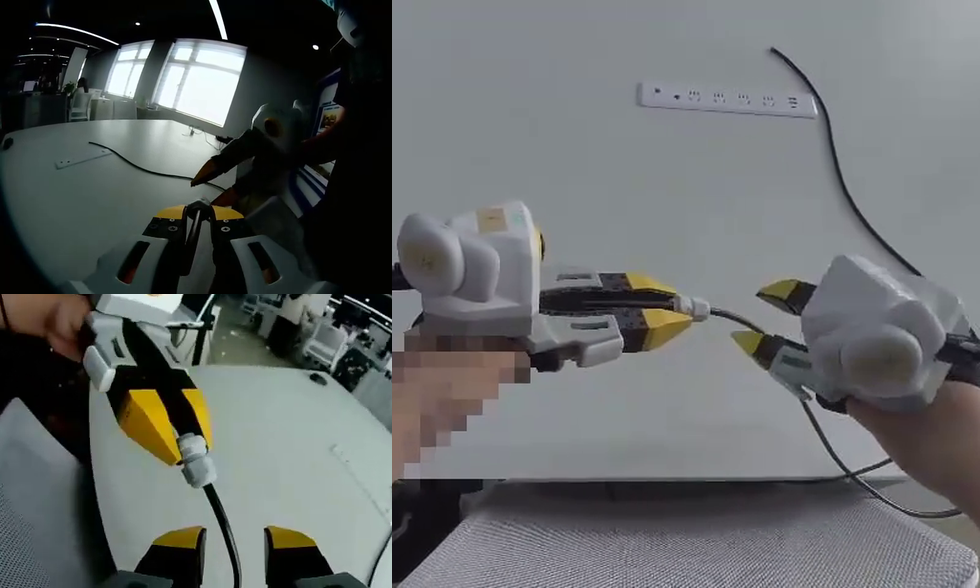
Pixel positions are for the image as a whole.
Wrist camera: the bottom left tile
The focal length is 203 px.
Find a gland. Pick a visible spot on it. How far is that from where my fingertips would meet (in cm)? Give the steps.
Where the fingertips would meet: pixel (233, 523), depth ≈ 12.5 cm
Gland: pixel (196, 460), depth ≈ 11.8 cm
Ahead = object depth − fingertip depth = 11.8 − 12.5 = -0.7 cm
Right of the fingertips ≈ -2.2 cm
Down from the fingertips ≈ -4.4 cm
Straight-line distance = √(ahead² + right² + down²) = √((-0.7)² + (-2.2)² + (-4.4)²) = 5.0 cm
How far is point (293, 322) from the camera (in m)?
3.101
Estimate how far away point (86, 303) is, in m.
0.113
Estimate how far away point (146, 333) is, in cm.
15.1
